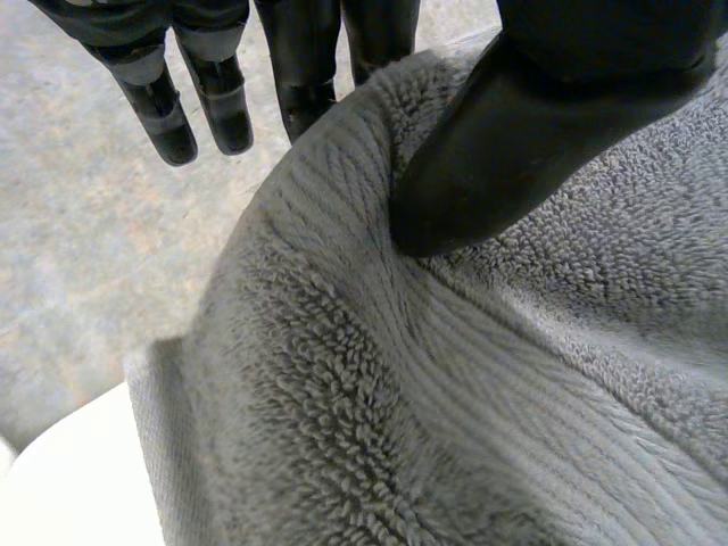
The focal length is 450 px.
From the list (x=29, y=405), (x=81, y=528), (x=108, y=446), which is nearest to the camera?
(x=81, y=528)

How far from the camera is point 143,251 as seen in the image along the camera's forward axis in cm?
56.6

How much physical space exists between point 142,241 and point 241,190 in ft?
0.465

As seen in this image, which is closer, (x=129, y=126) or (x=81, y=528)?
(x=81, y=528)

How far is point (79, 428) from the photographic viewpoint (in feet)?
1.675

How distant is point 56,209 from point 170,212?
0.405ft

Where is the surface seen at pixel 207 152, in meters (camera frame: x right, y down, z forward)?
(-0.204, -0.161, 0.576)

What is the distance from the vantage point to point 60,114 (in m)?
0.504

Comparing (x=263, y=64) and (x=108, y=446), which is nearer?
(x=108, y=446)

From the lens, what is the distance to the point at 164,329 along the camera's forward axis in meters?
0.593

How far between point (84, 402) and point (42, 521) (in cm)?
20.0

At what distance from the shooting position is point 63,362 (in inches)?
21.62

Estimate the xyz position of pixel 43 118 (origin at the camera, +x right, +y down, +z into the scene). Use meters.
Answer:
(-0.362, -0.178, 0.499)

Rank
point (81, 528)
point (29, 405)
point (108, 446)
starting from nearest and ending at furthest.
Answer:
point (81, 528), point (108, 446), point (29, 405)

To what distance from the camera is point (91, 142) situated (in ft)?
1.711

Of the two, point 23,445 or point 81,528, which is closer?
point 81,528

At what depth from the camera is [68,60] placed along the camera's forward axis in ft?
1.636

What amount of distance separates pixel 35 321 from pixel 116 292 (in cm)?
9.2

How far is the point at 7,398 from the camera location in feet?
1.741

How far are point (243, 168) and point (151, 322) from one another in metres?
0.237

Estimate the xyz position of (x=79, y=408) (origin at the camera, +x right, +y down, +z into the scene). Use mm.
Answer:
(-362, 167, 560)

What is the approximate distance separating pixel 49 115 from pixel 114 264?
181 millimetres

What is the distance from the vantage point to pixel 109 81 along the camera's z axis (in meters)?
0.517
